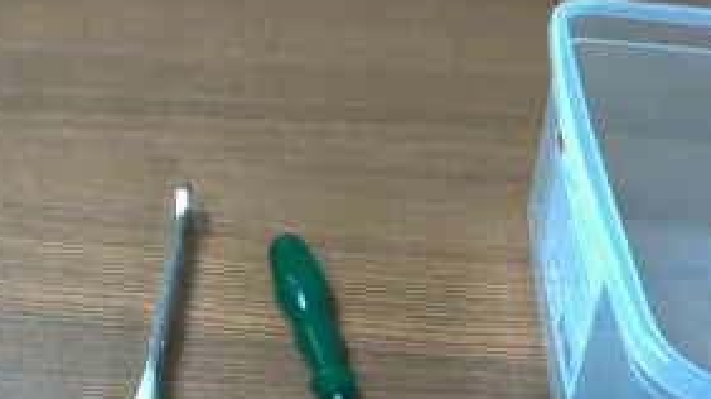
Operator: Give the depth of the point at (513, 34) relative to the camera. No need to be exact.
Robot: around 49 centimeters
Operator: What's the camera's distance to the point at (422, 364)? No need to be exact.
Robot: around 30 centimeters
Operator: distance from camera to the point at (11, 13)? No need to be exact.
Robot: around 46 centimeters
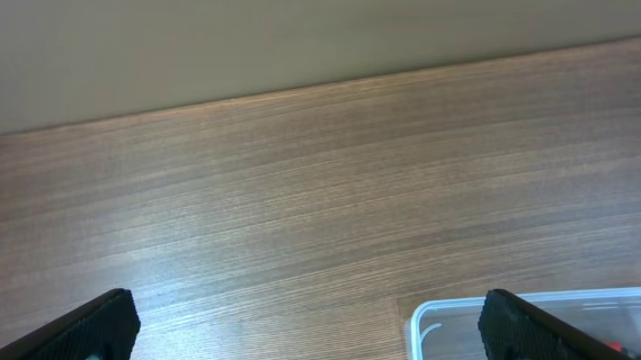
Operator: Give the depth of the point at (322, 200) relative to the camera. No need to be exact.
Robot: around 43 centimeters
Operator: What's the camera's distance to the point at (124, 268)? No need to be exact.
Robot: around 41 centimeters
Operator: distance from camera to the point at (270, 167)? No need to be exact.
Robot: around 45 centimeters
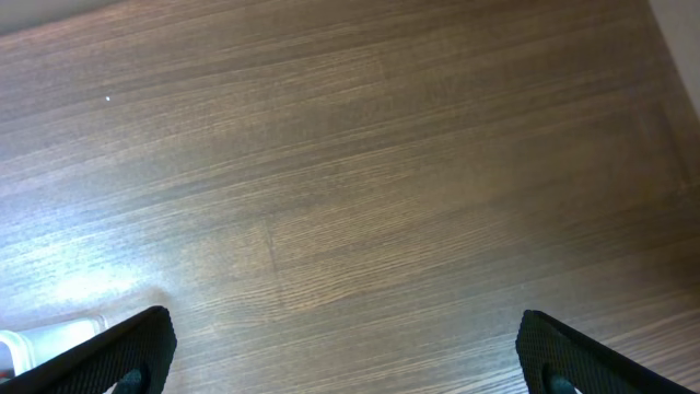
Operator: Give the depth of the point at (406, 254) relative to the camera. No need to be exact.
Robot: around 37 centimeters
Operator: What's the camera's distance to the point at (639, 290)? No need to be exact.
Robot: around 37 centimeters
Operator: distance from camera to the point at (648, 101)? No need to be exact.
Robot: around 39 centimeters
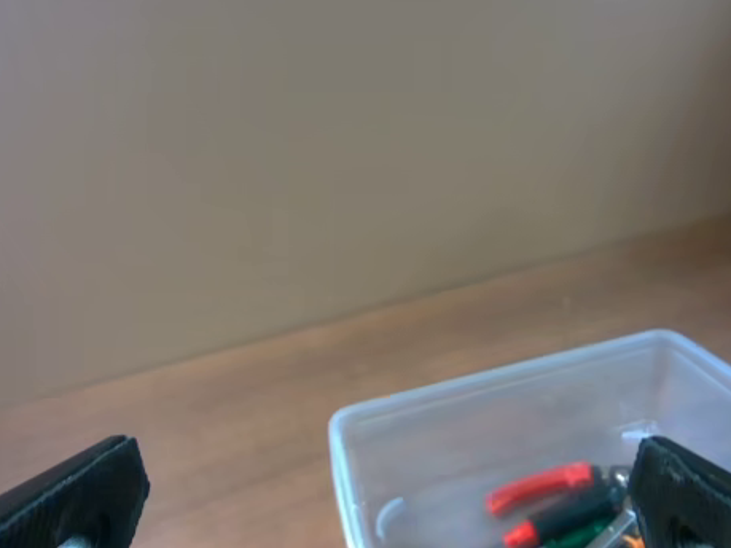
Operator: Give the depth of the point at (209, 70) relative to the camera. No need to be exact.
Robot: around 54 centimeters
Operator: What's the camera's distance to the point at (88, 270)? No need to be exact.
Robot: around 59 centimeters
Operator: distance from camera to the point at (107, 521)? No need to be exact.
Robot: around 9 centimeters
